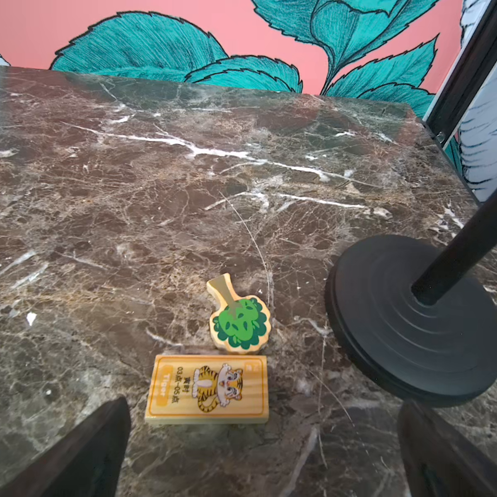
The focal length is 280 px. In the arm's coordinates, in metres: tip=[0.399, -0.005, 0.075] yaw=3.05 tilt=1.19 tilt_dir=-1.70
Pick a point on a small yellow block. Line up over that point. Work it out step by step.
Small yellow block: at (205, 389)
Spot straight below the gripper: (251, 448)
Error right in the picture ~ -0.026 m
Error up in the picture ~ 0.022 m
Picture right, in the arm's axes = (cos(yaw), sin(yaw)) = (cos(3.05), sin(3.05)) = (-0.996, 0.091)
Picture up, in the arm's axes = (-sin(yaw), cos(yaw)) = (-0.091, -0.996)
Move = error right * picture right + error up * picture up = -0.026 * (-0.996, 0.091) + 0.022 * (-0.091, -0.996) = (0.024, -0.024) m
New position = tip + move = (0.399, -0.005) + (0.024, -0.024) = (0.423, -0.029) m
Distance to move = sqrt(0.024**2 + (-0.024)**2) = 0.034 m
Lined up before moving (within 0.02 m)? 0.034 >= 0.02, so no
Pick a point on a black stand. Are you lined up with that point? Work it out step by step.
Black stand: at (415, 319)
Spot straight below the gripper: (251, 448)
Error right in the picture ~ 0.104 m
Error up in the picture ~ 0.068 m
Picture right, in the arm's axes = (cos(yaw), sin(yaw)) = (cos(3.05), sin(3.05)) = (-0.996, 0.091)
Picture up, in the arm's axes = (-sin(yaw), cos(yaw)) = (-0.091, -0.996)
Move = error right * picture right + error up * picture up = 0.104 * (-0.996, 0.091) + 0.068 * (-0.091, -0.996) = (-0.110, -0.058) m
New position = tip + move = (0.399, -0.005) + (-0.110, -0.058) = (0.289, -0.063) m
Distance to move = sqrt((-0.110)**2 + (-0.058)**2) = 0.124 m
Lined up (within 0.02 m)? 0.124 >= 0.02, so no
